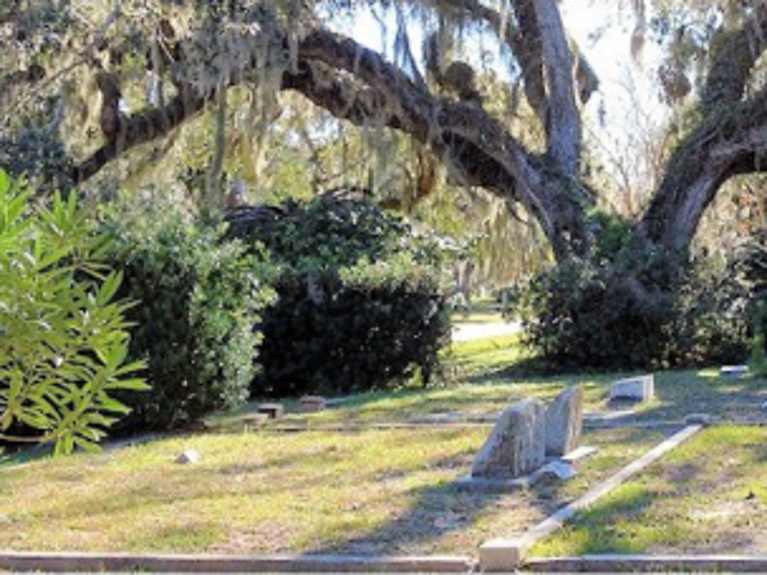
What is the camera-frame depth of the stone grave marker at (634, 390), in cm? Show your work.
Edge pixels: (608, 392), (654, 387)
Actual size parallel to the image plane: about 39.5 cm
Apparent size = sqrt((654 - 608)^2 + (392 - 387)^2) = 46 px
Focal length: about 1490 px
Depth = focal length * actual size / apparent size = 1490 * 39.5 / 46 = 1279.5 cm
